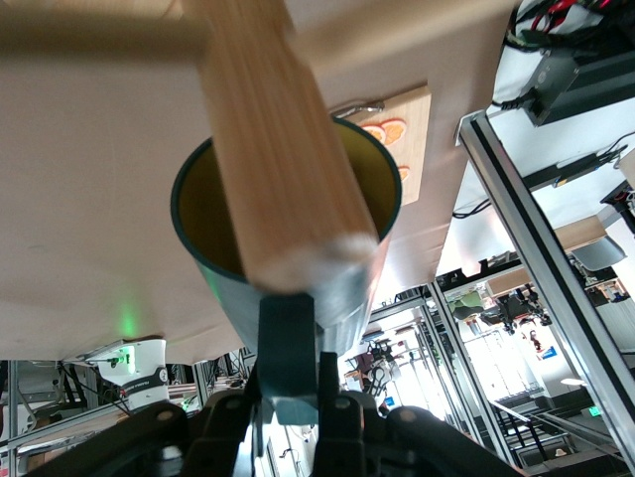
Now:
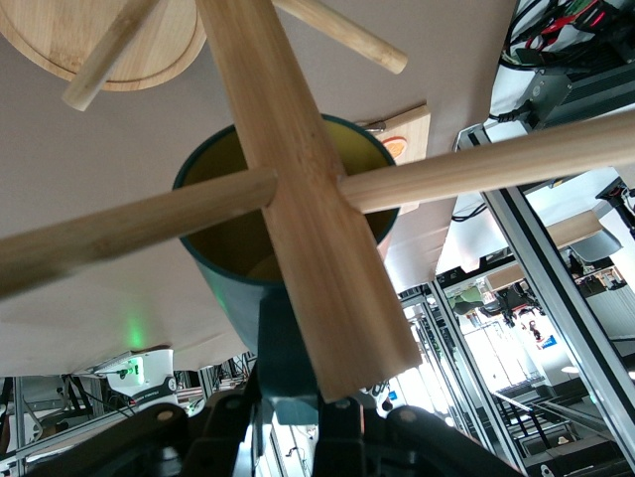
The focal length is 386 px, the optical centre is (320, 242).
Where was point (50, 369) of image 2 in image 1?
[40, 353]
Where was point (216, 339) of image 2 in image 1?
[211, 332]
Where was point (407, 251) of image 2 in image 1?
[406, 248]
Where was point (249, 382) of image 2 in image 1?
on the gripper
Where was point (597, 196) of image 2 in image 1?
[602, 200]
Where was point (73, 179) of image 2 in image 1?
[59, 144]
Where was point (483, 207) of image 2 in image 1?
[486, 204]
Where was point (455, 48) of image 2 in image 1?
[458, 23]
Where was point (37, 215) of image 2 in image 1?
[21, 181]
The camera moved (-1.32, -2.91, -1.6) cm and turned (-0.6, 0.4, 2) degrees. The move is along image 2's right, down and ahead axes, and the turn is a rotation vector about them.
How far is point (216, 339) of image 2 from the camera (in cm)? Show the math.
In image 1: (211, 332)
Lens distortion: small
Corrected for the turn = (211, 332) rotated by (0.6, -0.4, -2) degrees = (211, 332)
Disparity in y = 332 - 339 = -7 px, too small to triangulate
Estimated depth ≈ 136.0 cm
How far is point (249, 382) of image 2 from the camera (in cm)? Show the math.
In image 1: it moves with the camera, so can't triangulate
Estimated depth ≈ 13.1 cm
